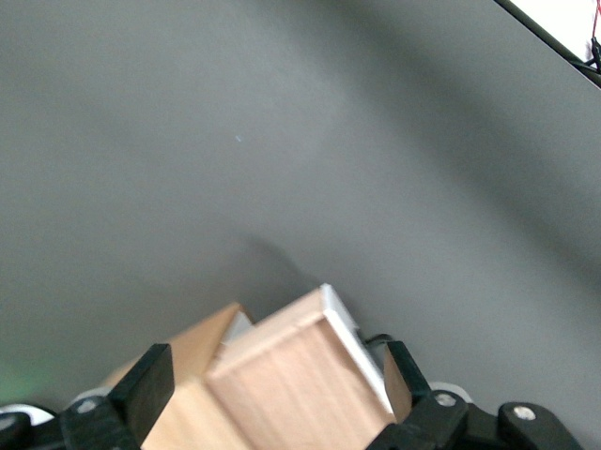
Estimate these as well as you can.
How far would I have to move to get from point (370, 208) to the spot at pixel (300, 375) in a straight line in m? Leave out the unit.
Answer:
0.251
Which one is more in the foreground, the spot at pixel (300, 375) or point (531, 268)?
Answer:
spot at pixel (300, 375)
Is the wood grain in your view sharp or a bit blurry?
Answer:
a bit blurry
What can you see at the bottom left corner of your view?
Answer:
a black gripper finger
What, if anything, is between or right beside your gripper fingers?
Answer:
a light wooden box-like object
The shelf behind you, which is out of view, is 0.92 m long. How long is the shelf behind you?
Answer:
0.92 m
